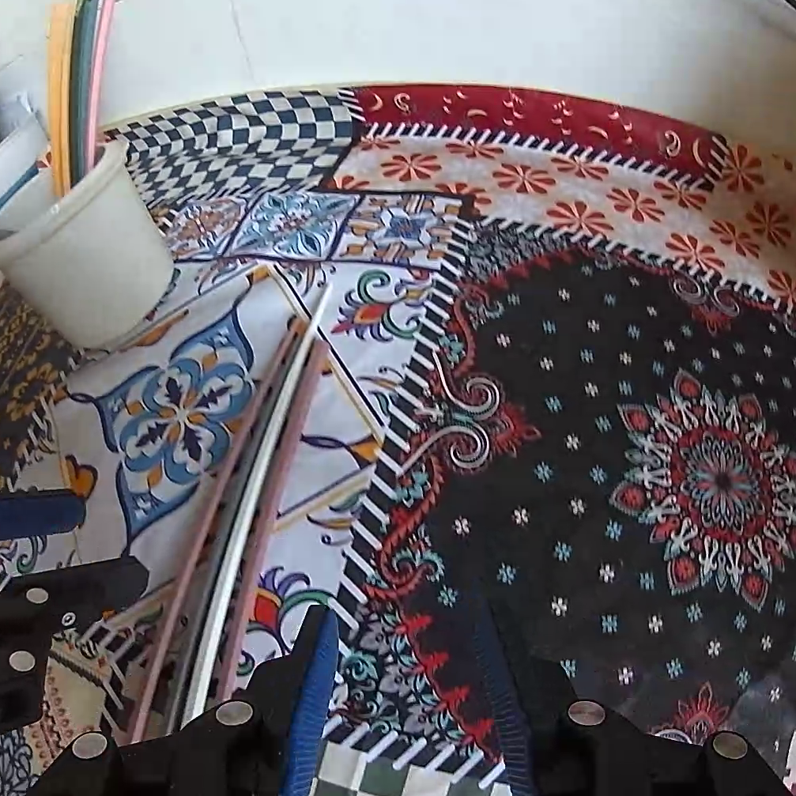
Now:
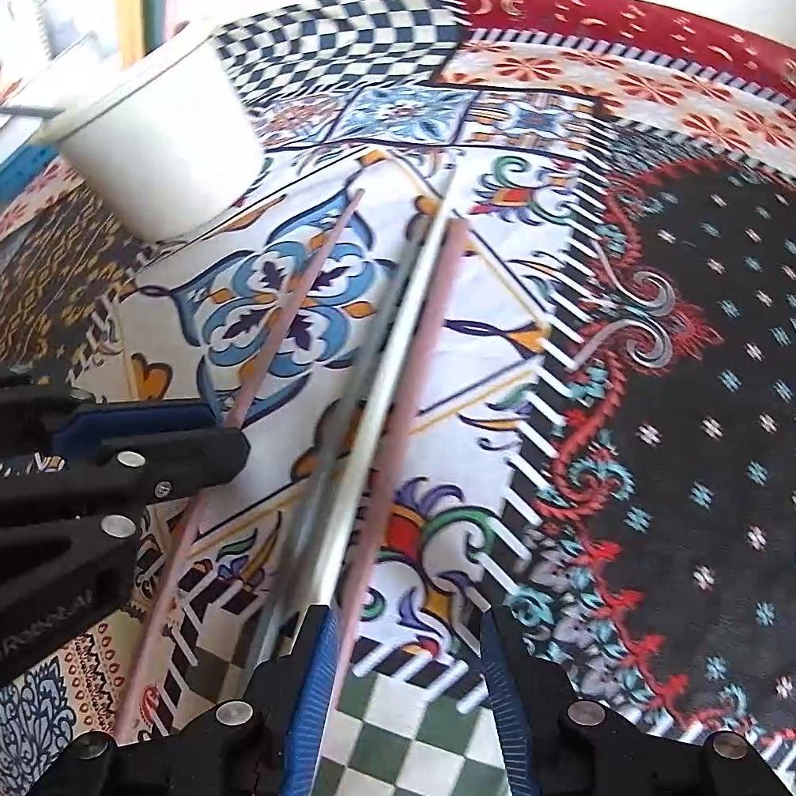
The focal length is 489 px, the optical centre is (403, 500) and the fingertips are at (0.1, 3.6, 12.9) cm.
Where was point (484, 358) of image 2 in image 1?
[329, 469]
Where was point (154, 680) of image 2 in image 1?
[92, 721]
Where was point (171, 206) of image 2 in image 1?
[95, 321]
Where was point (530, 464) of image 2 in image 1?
[361, 555]
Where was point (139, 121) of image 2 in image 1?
[65, 252]
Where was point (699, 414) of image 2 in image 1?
[511, 505]
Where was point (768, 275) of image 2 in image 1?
[601, 365]
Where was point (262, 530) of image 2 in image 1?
[166, 605]
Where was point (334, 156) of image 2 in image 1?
[229, 272]
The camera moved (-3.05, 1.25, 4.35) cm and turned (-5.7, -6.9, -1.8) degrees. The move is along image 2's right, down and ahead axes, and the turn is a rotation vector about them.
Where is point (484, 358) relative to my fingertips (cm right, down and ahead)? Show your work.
Match in image 1: (329, 469)
Lens distortion: small
Without the rotation = (329, 469) rotated by (5.7, 6.9, 1.8) degrees = (390, 419)
Parallax in x = 390 - 484 = -94 px
Pixels from centre = 390 - 403 = -13 px
Depth = (focal length · move right - pixels from centre · move ahead) / parallax = (489 · (-3.05) - (-13) · 4.35) / (-94) = (-1491.45 - (-56.55)) / (-94) = -1434.9 / (-94) = 15.3 cm
Right of the camera ≈ 2.6 cm
Down from the camera ≈ -4.6 cm
Offset = (right, down, depth) - fingertips = (2.6, -4.6, 15.3) - (0.1, 3.6, 12.9) = (2.5, -8.2, 2.4) cm
Is that point where the fingertips would close? no
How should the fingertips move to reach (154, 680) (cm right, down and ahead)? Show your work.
Match in image 1: (92, 721)
Lens distortion: too large to triangulate
Estimated depth ≈ 13.9 cm
Right of the camera ≈ -8.3 cm
Down from the camera ≈ 6.0 cm
Offset = (right, down, depth) - fingertips = (-8.3, 6.0, 13.9) - (0.1, 3.6, 12.9) = (-8.4, 2.4, 1.0) cm
Is that point where the fingertips would close? no
